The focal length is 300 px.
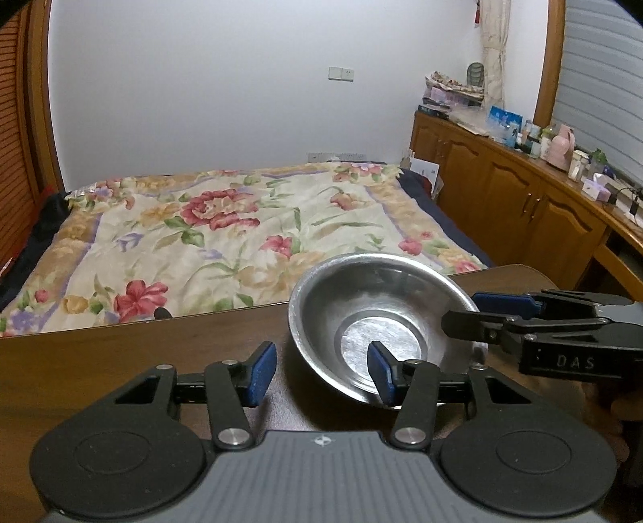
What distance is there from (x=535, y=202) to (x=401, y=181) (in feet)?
2.000

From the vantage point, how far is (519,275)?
28.8 centimetres

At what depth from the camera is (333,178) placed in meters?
1.086

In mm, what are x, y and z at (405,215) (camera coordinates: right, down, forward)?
(257, -205, 926)

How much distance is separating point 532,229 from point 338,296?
125.5 centimetres

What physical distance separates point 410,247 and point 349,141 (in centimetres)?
127.5

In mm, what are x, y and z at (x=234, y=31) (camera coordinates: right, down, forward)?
(-492, -1341, 1140)

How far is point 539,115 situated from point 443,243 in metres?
1.212

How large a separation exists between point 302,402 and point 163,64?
1.795 meters

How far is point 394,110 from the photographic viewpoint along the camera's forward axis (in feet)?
5.587

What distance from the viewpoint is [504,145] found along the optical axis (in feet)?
3.905

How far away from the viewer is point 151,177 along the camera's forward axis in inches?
39.47

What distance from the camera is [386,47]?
55.30 inches

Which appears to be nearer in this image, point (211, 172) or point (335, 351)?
point (335, 351)

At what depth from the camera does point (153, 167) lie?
149.9 centimetres

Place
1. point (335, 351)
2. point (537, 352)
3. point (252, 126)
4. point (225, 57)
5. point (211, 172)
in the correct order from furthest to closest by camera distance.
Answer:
point (252, 126)
point (225, 57)
point (211, 172)
point (335, 351)
point (537, 352)

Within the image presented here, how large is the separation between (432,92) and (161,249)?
5.876ft

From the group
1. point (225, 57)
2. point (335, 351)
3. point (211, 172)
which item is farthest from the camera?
point (225, 57)

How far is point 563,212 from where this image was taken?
0.886 meters

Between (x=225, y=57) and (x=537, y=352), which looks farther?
(x=225, y=57)

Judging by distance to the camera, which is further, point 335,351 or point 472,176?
point 472,176

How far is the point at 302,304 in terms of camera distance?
7.05 inches

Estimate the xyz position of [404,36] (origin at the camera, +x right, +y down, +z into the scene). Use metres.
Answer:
(0.493, -1.526, 1.361)
